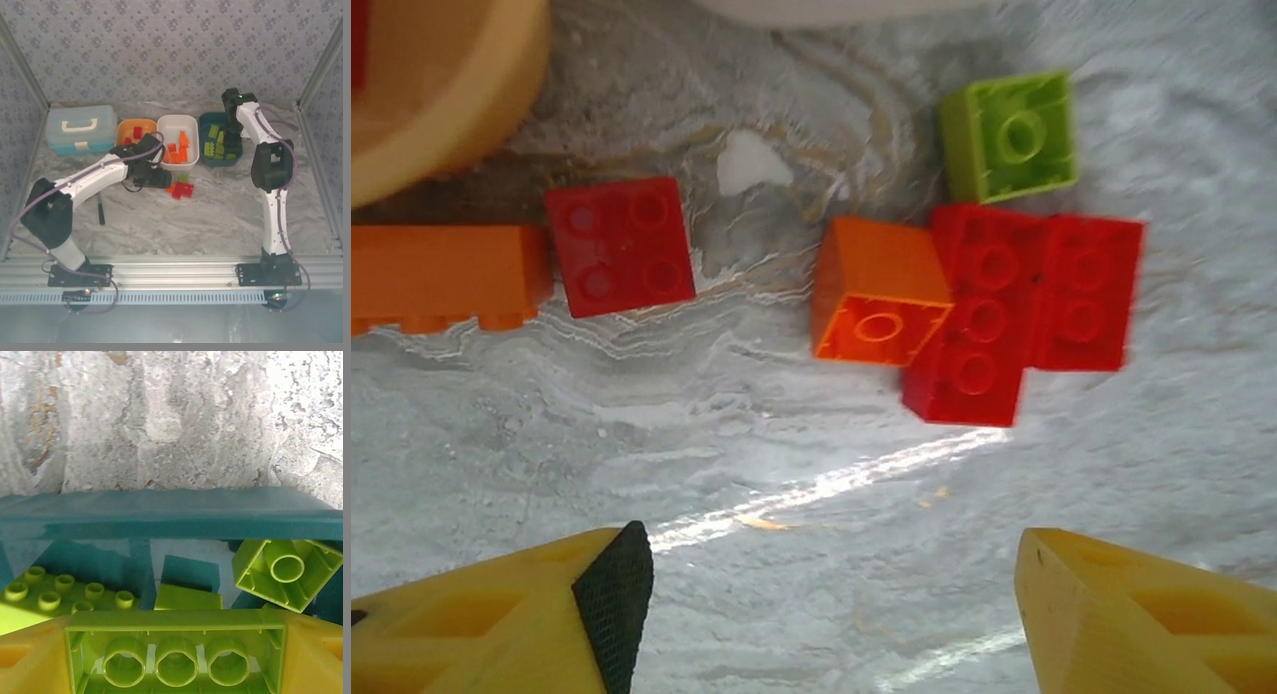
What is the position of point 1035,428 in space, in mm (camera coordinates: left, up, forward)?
(-78, -29, 206)

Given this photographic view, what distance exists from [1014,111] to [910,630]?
181mm

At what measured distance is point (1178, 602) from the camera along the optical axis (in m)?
0.068

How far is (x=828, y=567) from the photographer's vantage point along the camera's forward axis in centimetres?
19.5

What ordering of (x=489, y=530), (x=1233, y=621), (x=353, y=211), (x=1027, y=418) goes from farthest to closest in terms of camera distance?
(x=1027, y=418), (x=489, y=530), (x=353, y=211), (x=1233, y=621)

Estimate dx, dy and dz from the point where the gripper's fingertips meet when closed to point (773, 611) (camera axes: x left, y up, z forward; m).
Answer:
(0.017, -0.055, 0.100)

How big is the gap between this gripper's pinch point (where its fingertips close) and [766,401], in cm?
8.9

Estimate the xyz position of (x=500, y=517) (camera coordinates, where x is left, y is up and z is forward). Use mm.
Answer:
(94, -50, 164)

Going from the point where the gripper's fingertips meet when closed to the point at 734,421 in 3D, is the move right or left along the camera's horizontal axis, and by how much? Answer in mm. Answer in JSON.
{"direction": "left", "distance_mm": 28}

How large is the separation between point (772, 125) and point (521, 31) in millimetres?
83

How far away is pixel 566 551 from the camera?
80mm

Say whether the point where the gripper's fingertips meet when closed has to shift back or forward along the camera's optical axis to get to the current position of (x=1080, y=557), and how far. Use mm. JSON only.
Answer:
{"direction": "back", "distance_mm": 17}

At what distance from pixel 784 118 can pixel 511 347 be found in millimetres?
100

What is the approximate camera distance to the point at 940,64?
0.559 ft

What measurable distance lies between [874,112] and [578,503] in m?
0.147

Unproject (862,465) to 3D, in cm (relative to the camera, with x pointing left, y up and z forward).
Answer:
(-1.4, -3.9, 19.1)

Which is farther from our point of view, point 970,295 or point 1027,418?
point 1027,418

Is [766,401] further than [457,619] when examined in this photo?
Yes

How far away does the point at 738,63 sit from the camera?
0.513ft

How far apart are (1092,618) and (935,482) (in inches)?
5.26

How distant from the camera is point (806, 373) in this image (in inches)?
7.06

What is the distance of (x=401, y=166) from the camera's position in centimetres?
8.6

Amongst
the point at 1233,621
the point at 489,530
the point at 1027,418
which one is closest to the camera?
the point at 1233,621

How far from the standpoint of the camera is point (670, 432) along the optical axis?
0.565ft

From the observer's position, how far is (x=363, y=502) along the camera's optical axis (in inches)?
6.08
